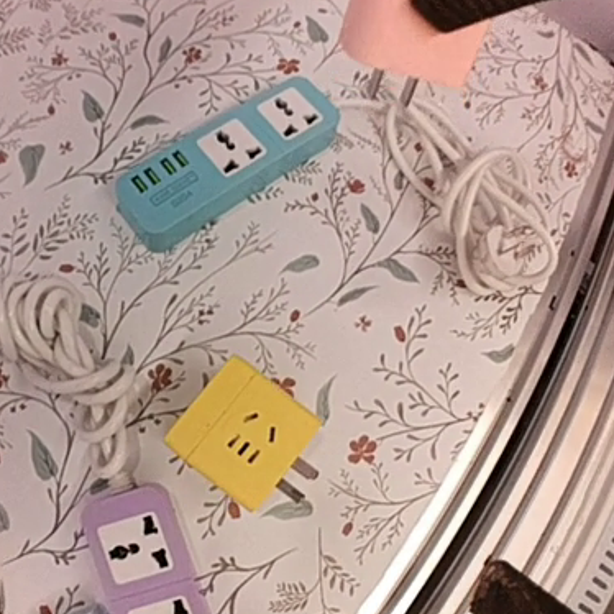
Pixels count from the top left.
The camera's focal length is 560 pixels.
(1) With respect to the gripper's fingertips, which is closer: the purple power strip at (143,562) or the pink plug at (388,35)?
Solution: pink plug
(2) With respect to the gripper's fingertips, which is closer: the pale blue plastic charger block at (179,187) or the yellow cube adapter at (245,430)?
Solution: yellow cube adapter
